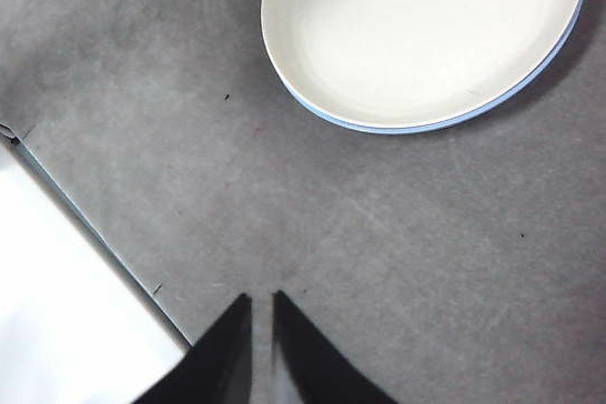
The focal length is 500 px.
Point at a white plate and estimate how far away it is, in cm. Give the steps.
Position in the image: (428, 18)
Opposite edges: (262, 29), (571, 29)
Apparent span = 571 − 262 = 309 px
Actual span ≈ 19.2 cm
Depth = focal length × actual span / apparent span = 500 × 19.2 / 309 = 31.1 cm
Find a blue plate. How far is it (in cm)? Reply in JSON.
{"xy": [416, 130], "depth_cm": 30.3}
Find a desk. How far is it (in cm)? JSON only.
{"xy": [174, 147], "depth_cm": 40.0}
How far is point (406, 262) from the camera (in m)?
0.303
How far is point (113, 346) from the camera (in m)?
0.362
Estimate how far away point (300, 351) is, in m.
0.091
